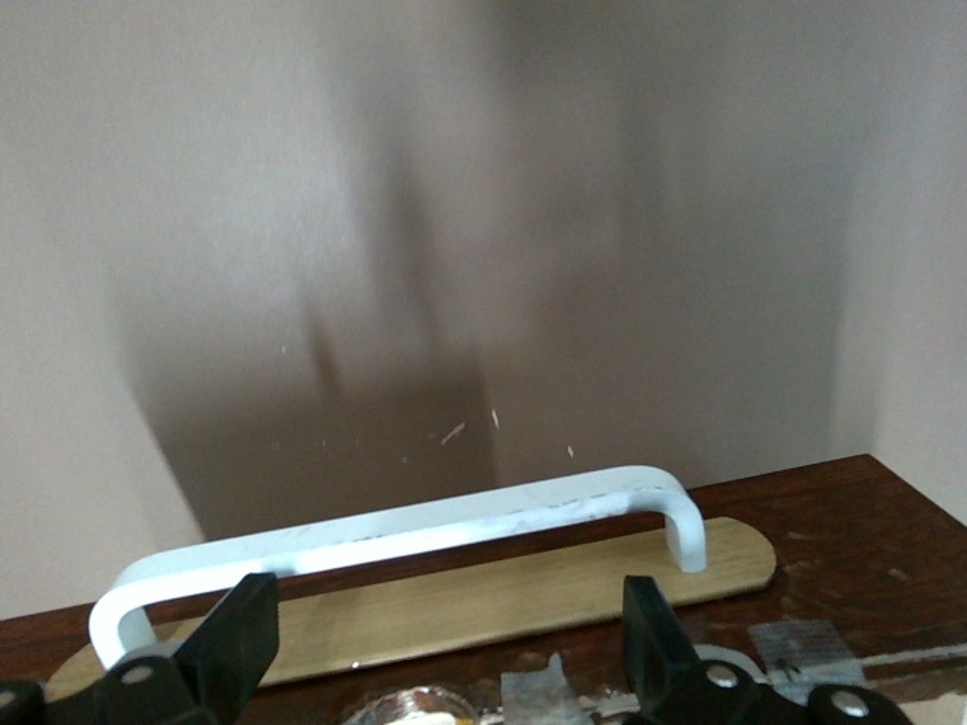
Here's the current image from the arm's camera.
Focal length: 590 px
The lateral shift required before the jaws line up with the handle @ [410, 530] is 12 mm to the left.
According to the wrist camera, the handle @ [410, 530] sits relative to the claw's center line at 16 mm up.
